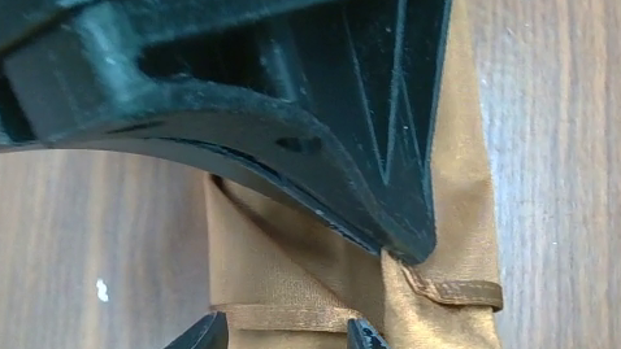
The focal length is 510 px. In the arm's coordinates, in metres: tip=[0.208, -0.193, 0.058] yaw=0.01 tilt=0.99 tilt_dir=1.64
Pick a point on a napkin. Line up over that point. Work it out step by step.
Napkin: pixel (468, 191)
Spot straight below the gripper: (294, 328)
Offset right in the image ≈ 0.065 m
Offset up in the image ≈ 0.051 m
Image right, in the arm's axes = (cos(yaw), sin(yaw)) = (cos(0.01), sin(0.01)) = (1.000, 0.010)
Image up, in the arm's axes = (-sin(yaw), cos(yaw)) = (-0.010, 1.000)
Move = offset right · image right + offset up · image up = 0.065 · (1.000, 0.010) + 0.051 · (-0.010, 1.000) = (0.064, 0.052) m
Goal = tip + move = (0.208, -0.193) + (0.064, 0.052) = (0.272, -0.141) m
Length of the move = √(0.064² + 0.052²) = 0.082 m
Lined up before moving (within 0.02 m)? 0.082 ≥ 0.02, so no
